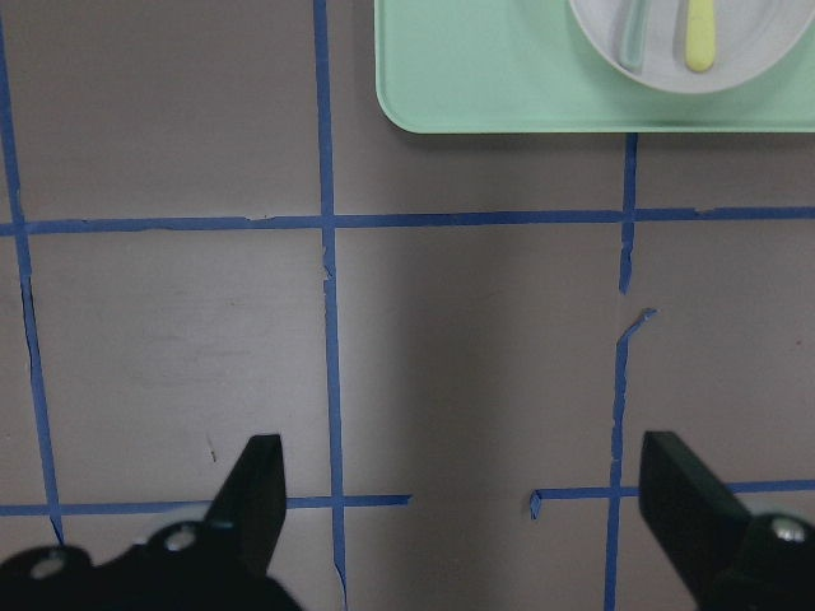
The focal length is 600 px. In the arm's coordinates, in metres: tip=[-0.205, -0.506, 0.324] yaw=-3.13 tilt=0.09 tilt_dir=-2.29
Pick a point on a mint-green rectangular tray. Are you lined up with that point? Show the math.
Mint-green rectangular tray: at (511, 66)
Going straight down, the gripper lands at: (418, 294)
Gap right in the picture ≈ 0.072 m
Gap up in the picture ≈ 0.173 m
Picture right, in the arm's axes = (cos(yaw), sin(yaw)) = (cos(-3.13), sin(-3.13)) = (-1.000, -0.012)
Picture up, in the arm's axes = (-sin(yaw), cos(yaw)) = (0.012, -1.000)
Move = gap right × picture right + gap up × picture up = 0.072 × (-1.000, -0.012) + 0.173 × (0.012, -1.000) = (-0.070, -0.174) m
Target = tip + move = (-0.205, -0.506) + (-0.070, -0.174) = (-0.275, -0.680) m
Length of the move = √((-0.070)² + (-0.174)²) = 0.188 m
Lined up (within 0.02 m)? 0.188 ≥ 0.02, so no
